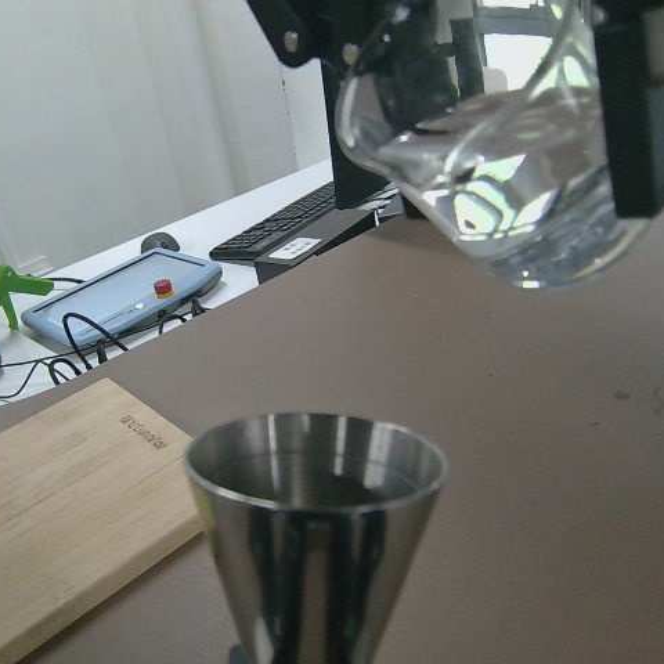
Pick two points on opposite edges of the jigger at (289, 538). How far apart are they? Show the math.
True size ≈ 3.6 cm
Edge pixels: (208, 538), (421, 538)
Apparent size = 421 − 208 = 213 px
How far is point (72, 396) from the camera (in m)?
0.623
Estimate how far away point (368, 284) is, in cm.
74.5
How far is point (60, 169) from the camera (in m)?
2.555
